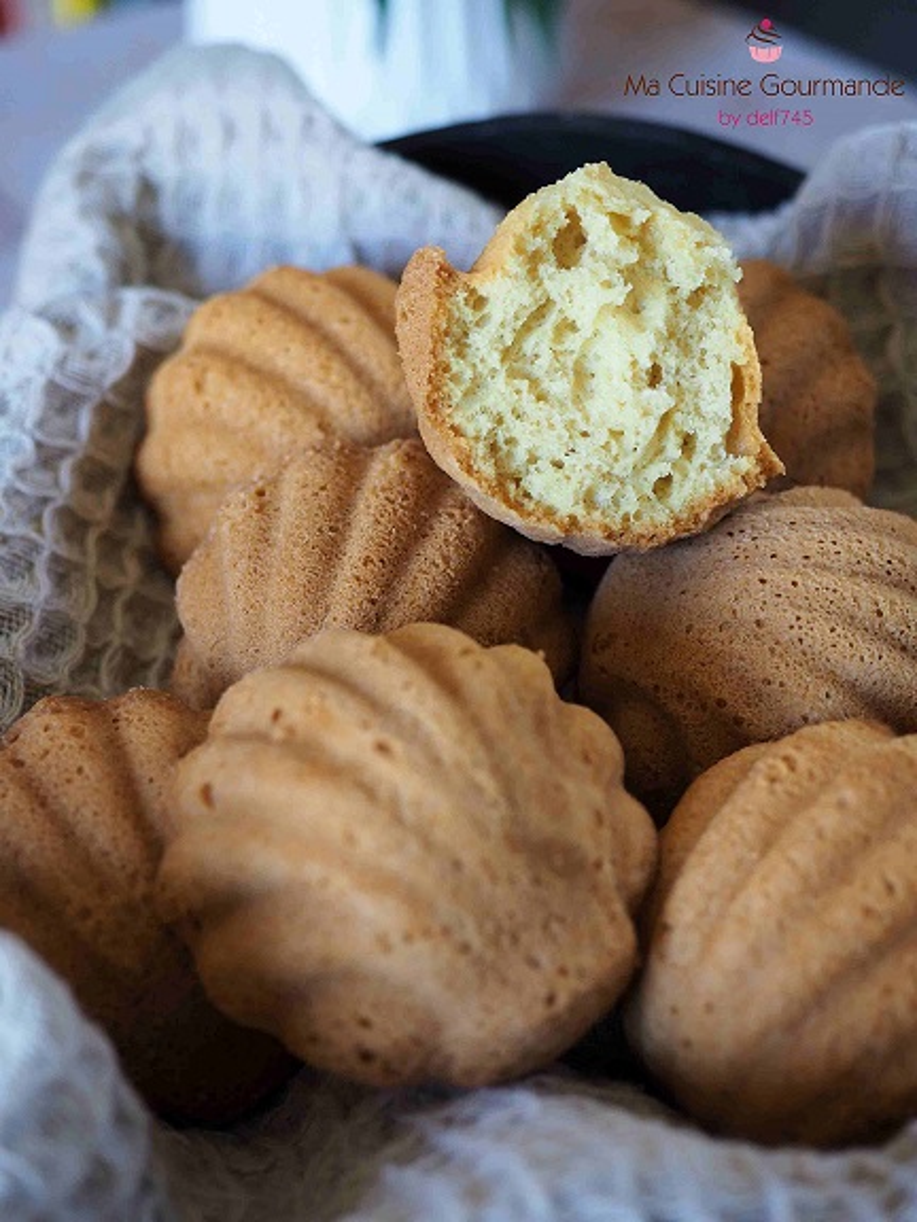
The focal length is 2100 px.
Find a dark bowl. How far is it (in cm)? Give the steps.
Pixel: (599, 141)
Opposite edges: (383, 145), (799, 175)
Apparent size = sqrt((799 - 383)^2 + (175 - 145)^2) = 417 px
Real size: about 8.0 cm
Distance from the camera = focal length * real size / apparent size = 2100 * 8.0 / 417 = 40.3 cm
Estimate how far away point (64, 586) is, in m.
0.352
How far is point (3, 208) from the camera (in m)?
0.539
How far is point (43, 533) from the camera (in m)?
0.353
